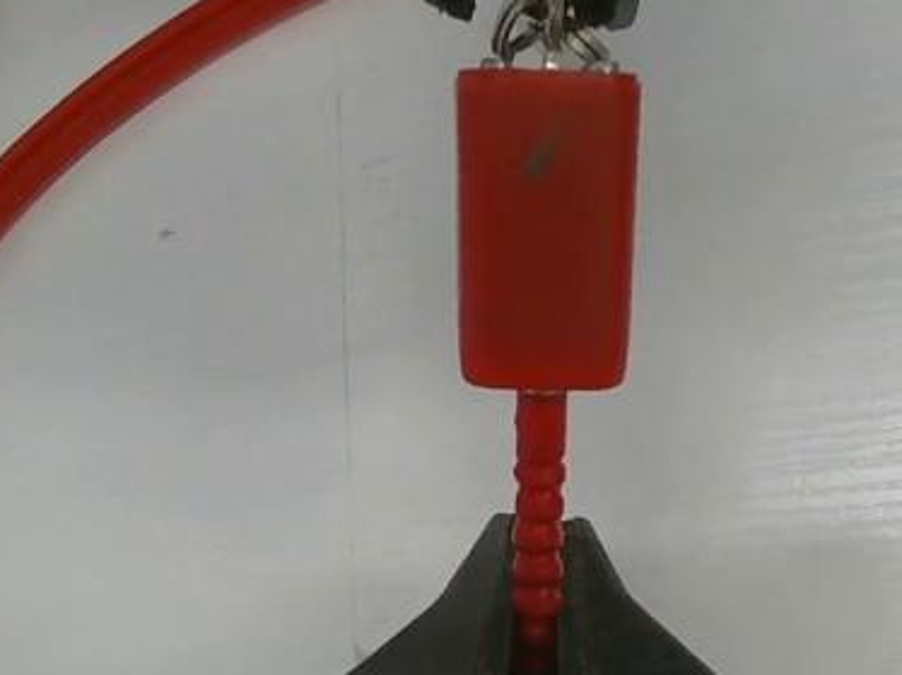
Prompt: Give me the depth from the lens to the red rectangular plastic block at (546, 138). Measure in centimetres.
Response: 8.6 cm

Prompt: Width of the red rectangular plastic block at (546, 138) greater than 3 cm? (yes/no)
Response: no

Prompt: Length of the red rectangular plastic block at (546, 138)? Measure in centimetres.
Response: 3.0 cm

